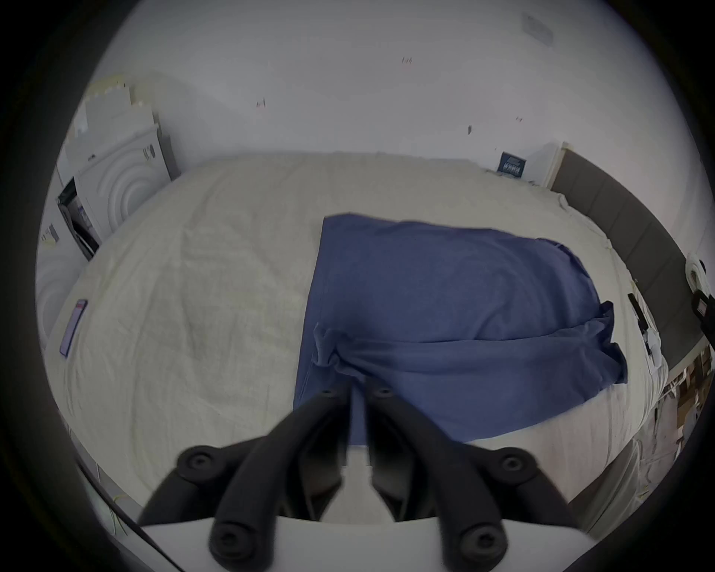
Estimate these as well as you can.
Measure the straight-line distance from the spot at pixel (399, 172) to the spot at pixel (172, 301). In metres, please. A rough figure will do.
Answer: 0.68
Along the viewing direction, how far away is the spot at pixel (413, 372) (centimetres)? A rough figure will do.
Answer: 21
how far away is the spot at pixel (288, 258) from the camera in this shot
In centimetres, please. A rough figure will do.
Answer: 32
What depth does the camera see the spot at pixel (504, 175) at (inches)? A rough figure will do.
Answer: 32
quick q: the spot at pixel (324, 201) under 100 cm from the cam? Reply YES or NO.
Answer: YES
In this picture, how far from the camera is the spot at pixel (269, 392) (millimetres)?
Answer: 191
